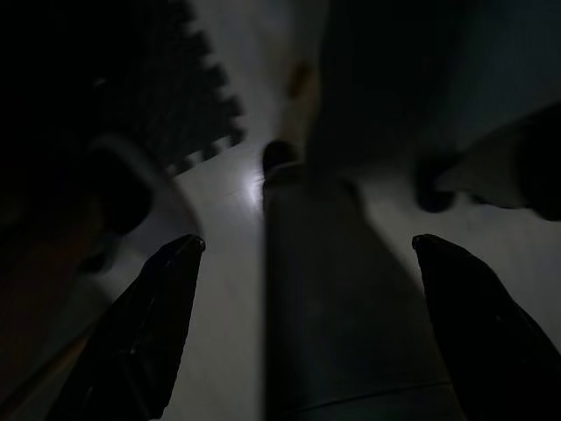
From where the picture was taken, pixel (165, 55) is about 534 mm away.
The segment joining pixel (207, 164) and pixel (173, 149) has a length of 57 mm.
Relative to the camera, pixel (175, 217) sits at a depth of 561 mm.
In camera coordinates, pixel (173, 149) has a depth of 569 mm.
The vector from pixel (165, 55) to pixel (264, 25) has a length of 155 mm.
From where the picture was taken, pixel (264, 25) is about 527 mm away.
